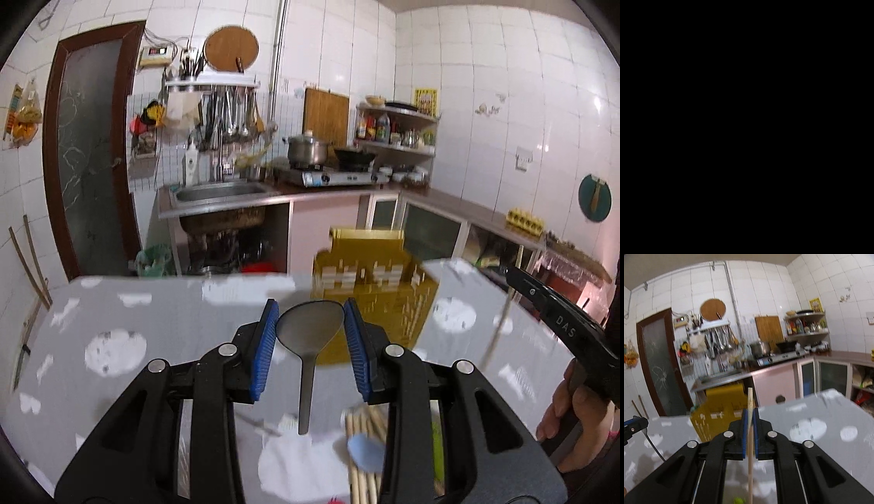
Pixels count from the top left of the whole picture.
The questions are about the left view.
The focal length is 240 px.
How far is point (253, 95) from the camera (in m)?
1.265
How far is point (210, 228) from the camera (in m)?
1.036
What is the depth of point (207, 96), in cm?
110.1
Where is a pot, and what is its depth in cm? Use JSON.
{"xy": [308, 149], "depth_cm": 129.0}
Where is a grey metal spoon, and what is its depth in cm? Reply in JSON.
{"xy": [310, 329], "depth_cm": 11.8}
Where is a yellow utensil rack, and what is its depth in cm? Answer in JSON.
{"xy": [371, 279], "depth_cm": 33.4}
